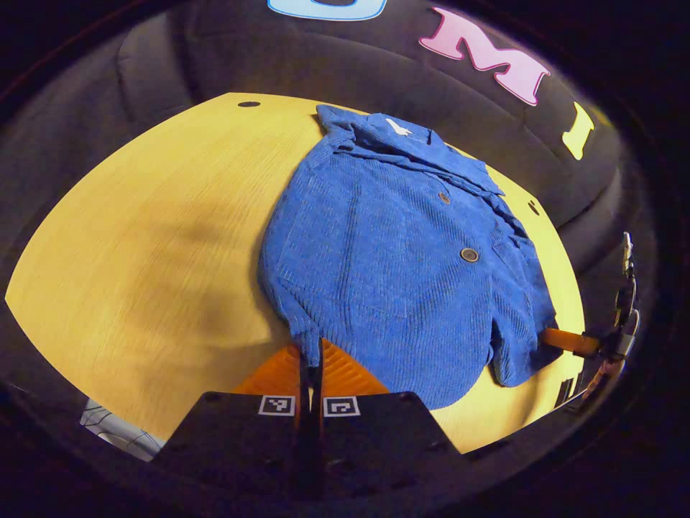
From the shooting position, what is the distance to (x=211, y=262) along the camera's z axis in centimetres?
16.0

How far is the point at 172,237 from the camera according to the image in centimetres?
16.1

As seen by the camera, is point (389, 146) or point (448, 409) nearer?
point (448, 409)

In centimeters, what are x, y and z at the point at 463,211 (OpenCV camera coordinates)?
(18.2, -8.1, 30.9)

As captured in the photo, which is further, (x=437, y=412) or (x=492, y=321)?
(x=492, y=321)

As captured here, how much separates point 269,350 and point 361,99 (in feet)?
2.15

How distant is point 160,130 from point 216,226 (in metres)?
0.34

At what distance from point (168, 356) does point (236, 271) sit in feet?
0.30

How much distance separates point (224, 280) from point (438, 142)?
1.901ft

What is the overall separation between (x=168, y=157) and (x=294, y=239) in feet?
0.81

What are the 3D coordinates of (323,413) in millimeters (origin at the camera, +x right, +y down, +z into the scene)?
(-5, 62, 64)

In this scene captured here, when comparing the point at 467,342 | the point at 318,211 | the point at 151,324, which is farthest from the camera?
the point at 318,211

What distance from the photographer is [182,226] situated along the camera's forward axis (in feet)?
0.56

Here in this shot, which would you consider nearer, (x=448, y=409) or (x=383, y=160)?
(x=448, y=409)

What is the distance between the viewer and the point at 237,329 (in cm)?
13.9

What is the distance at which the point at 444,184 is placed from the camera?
333 mm

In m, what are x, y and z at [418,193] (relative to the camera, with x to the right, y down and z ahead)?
(0.098, -0.095, 0.280)

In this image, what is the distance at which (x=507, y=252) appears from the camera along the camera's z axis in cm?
28.6

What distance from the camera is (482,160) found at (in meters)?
0.54

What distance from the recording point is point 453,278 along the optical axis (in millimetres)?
209

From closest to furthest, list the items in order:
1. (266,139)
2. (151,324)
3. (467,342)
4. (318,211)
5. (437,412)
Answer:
1. (151,324)
2. (437,412)
3. (467,342)
4. (318,211)
5. (266,139)

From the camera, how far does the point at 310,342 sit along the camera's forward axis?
0.13 meters

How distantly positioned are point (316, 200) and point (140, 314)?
0.20 meters
